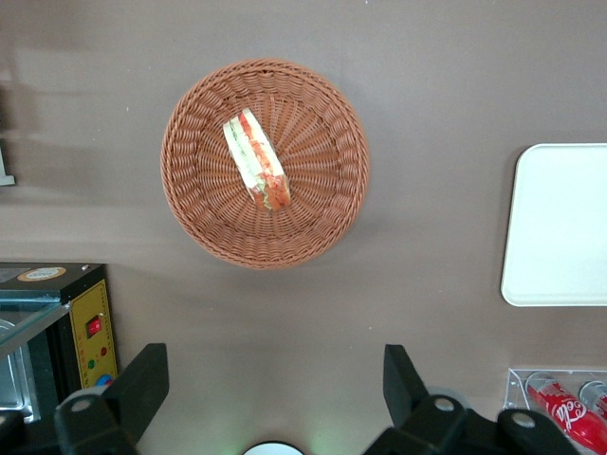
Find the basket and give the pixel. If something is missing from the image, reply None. (323, 204)
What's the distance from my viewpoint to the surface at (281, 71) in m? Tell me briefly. In camera coordinates, the surface at (281, 71) has a depth of 0.488 m.
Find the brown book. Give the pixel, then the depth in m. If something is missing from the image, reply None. None
